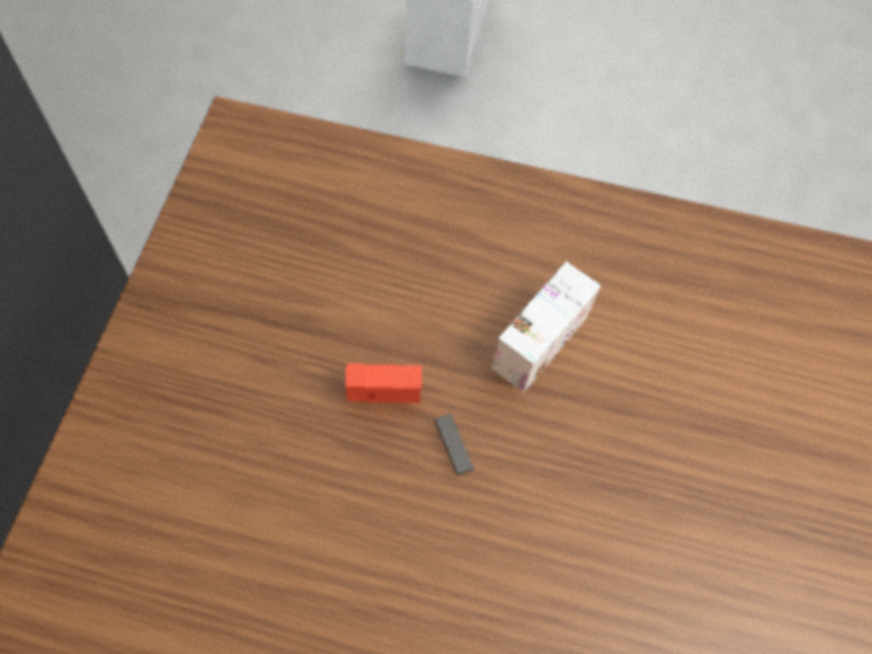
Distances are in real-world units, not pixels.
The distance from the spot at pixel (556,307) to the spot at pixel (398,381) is 14.7 centimeters.
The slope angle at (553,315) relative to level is 0 deg.
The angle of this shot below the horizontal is 63 deg.
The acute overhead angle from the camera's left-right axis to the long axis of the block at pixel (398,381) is 0 deg.
